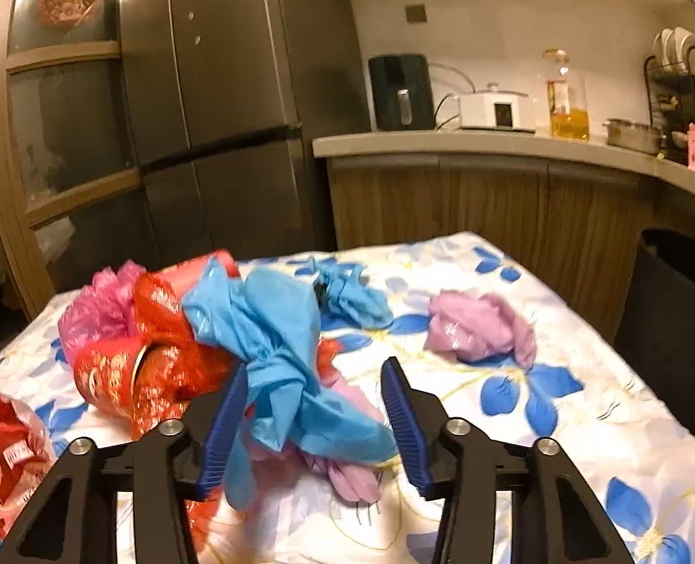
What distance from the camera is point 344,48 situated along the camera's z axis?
0.990 meters

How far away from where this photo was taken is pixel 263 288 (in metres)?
0.154

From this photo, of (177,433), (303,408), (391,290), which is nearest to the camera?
(177,433)

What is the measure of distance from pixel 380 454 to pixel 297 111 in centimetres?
84.6

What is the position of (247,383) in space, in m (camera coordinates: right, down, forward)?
(-0.035, 0.036, 0.107)

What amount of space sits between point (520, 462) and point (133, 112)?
1.356 meters

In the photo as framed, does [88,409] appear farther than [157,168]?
No

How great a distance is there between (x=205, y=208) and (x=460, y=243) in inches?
31.84

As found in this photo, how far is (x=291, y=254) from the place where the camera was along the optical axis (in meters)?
0.905

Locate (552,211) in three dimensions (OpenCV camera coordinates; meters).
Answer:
(0.539, -0.182, 0.700)

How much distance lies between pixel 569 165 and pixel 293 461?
85.7cm

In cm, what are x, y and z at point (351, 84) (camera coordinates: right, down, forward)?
(3.3, -75.6, 106.6)

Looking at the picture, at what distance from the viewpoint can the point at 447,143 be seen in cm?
72.4

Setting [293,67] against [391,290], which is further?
[293,67]

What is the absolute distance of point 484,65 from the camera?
39.13 inches

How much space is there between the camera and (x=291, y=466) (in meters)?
0.152

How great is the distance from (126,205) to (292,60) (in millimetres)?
893

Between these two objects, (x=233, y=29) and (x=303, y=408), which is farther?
(x=233, y=29)

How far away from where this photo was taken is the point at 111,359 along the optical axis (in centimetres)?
15.4

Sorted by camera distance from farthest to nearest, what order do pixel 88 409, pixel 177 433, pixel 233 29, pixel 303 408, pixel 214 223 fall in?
pixel 214 223 → pixel 233 29 → pixel 88 409 → pixel 303 408 → pixel 177 433

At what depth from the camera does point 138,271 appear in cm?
26.6

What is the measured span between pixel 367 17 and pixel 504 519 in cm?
158.4

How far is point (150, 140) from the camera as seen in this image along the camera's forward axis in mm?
913
